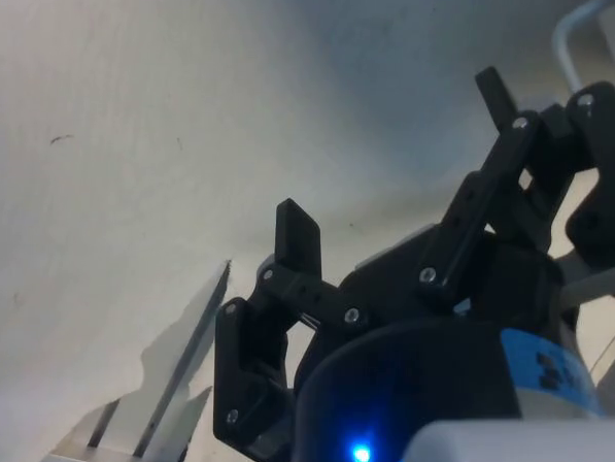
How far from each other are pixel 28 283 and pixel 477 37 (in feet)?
1.248

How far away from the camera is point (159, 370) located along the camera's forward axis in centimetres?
51.3

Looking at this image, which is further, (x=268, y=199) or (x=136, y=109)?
(x=268, y=199)

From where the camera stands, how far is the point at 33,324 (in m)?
0.473

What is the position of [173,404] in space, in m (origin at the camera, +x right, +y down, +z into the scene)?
(-0.113, 0.146, 0.528)

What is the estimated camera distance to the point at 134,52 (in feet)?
1.386

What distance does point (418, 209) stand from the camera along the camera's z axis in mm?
519

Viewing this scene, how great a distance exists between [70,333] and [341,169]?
0.244 metres

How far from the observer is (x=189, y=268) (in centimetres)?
48.7

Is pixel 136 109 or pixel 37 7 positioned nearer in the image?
pixel 37 7

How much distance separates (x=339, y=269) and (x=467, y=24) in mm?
213

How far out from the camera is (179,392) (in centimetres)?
52.5

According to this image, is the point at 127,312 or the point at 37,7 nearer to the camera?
the point at 37,7

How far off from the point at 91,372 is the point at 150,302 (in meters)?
0.075

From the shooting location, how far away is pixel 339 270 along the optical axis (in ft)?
1.705

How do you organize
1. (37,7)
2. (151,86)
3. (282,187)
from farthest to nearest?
(282,187), (151,86), (37,7)

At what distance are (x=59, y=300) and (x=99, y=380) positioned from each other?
0.076 meters

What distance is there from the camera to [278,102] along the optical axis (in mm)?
458

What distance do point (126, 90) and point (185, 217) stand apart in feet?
0.329

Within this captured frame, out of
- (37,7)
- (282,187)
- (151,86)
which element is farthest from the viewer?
(282,187)

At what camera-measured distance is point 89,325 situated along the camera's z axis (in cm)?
48.4

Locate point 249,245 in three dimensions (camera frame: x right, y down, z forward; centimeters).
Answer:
(-4.6, 1.2, 49.2)

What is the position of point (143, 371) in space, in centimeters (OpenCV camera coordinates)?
(-13.3, 11.4, 50.9)
